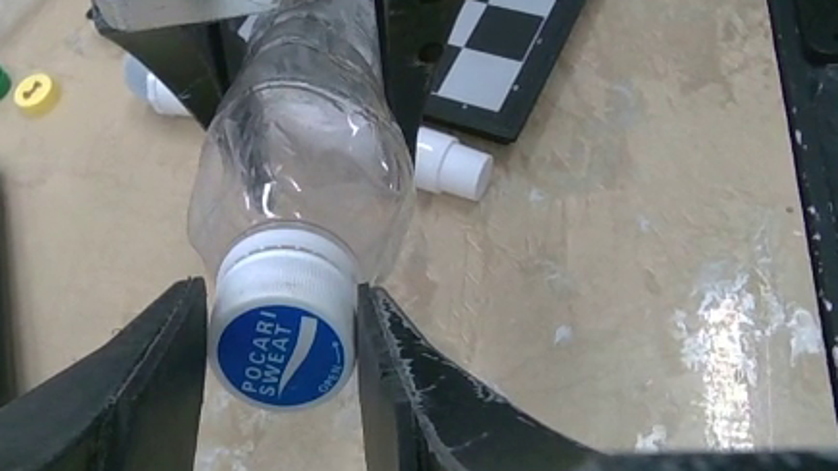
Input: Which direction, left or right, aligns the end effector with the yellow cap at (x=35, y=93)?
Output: Hmm, left.
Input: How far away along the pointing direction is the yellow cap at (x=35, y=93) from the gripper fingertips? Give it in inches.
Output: Estimated 12.2 inches.
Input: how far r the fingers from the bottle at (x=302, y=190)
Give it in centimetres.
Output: My estimate: 3.2 centimetres.
